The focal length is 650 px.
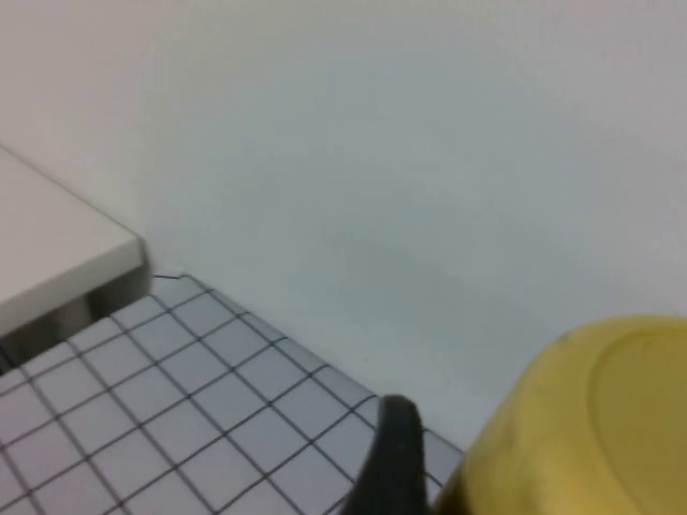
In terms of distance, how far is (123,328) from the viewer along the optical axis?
19.42 inches

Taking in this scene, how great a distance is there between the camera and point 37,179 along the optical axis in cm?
66.1

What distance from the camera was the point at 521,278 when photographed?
319mm

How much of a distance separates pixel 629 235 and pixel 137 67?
337 mm

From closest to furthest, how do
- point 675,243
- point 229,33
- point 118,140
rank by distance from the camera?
point 675,243 → point 229,33 → point 118,140

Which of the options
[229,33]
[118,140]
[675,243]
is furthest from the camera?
[118,140]

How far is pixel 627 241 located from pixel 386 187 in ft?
0.414

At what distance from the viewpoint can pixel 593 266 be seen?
0.288m

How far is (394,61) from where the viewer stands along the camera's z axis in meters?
0.310

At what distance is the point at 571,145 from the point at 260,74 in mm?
183

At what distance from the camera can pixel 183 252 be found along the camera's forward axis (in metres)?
0.541

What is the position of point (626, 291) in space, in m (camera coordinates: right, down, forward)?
(0.126, 0.011, 0.282)

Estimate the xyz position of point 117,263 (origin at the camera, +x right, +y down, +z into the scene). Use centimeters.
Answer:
(-19.4, -0.2, 58.3)

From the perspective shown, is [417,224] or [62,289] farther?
[62,289]

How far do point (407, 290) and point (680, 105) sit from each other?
181mm

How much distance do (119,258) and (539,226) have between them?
40.3 centimetres

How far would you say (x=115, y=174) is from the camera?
1.829 feet

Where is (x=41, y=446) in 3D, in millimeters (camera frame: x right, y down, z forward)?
(-181, 112, 404)

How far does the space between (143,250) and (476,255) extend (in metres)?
0.364

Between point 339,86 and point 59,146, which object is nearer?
point 339,86

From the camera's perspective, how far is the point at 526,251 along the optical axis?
310 millimetres

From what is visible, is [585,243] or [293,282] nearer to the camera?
[585,243]

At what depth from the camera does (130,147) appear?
20.24 inches
